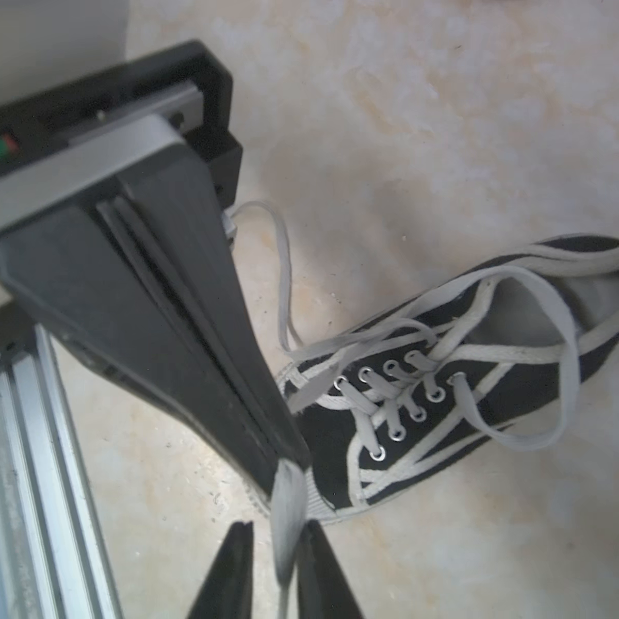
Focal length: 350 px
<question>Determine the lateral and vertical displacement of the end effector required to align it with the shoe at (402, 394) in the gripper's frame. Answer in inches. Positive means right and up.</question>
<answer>(+2.5, -0.9)</answer>
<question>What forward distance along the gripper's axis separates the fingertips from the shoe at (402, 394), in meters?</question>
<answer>0.086</answer>
